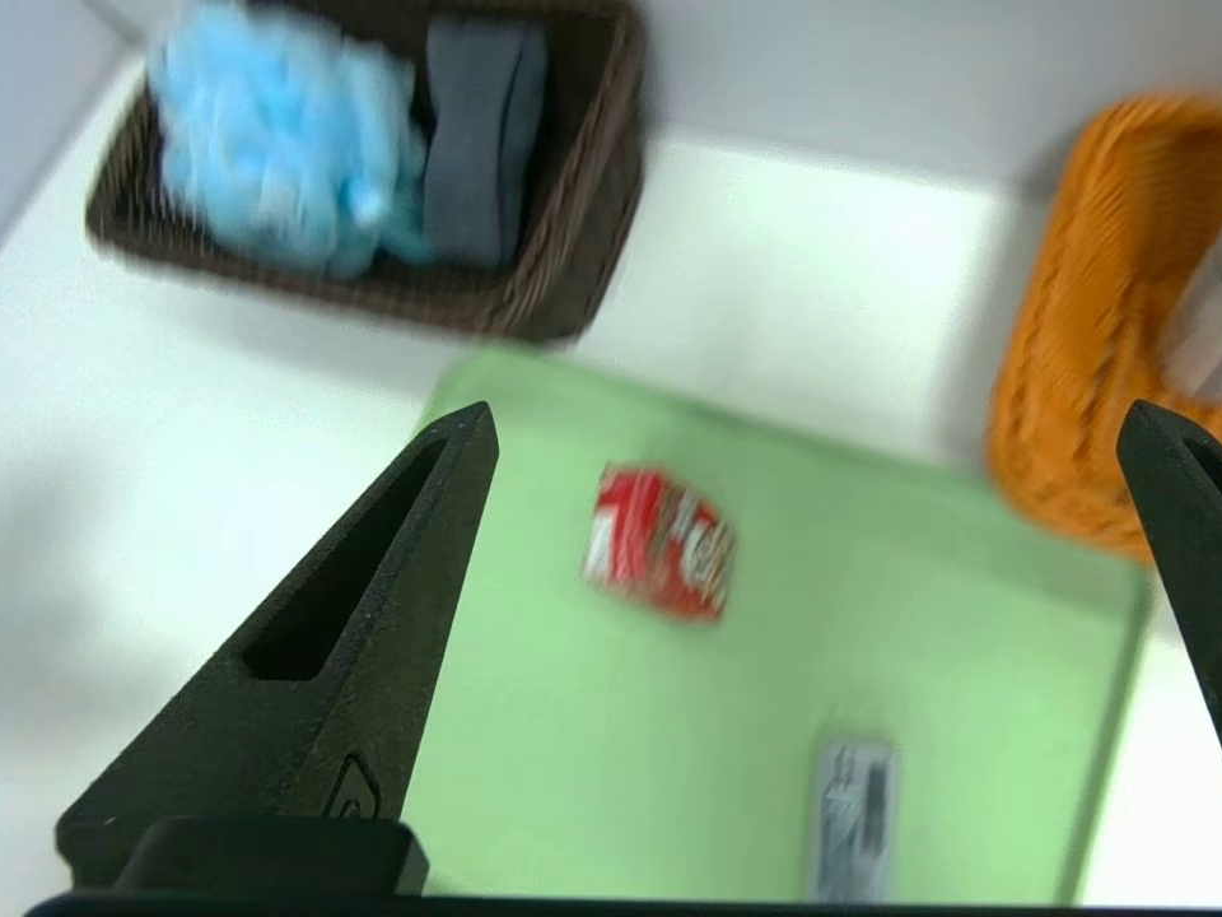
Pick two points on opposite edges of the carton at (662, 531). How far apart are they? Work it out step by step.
Physical span ≈ 5.5 cm
Opposite edges: (650, 608), (671, 477)
Span in pixels = √((671 − 650)² + (608 − 477)²) = 133 px
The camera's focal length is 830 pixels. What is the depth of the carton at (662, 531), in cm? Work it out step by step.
Distance = focal length × physical span / span in pixels = 830 × 5.5 / 133 = 34.3 cm
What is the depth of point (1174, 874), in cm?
32.6
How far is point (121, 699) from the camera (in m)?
0.47
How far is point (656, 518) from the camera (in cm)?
33.5
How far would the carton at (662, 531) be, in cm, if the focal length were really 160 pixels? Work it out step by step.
Distance = focal length × physical span / span in pixels = 160 × 5.5 / 133 = 6.6 cm
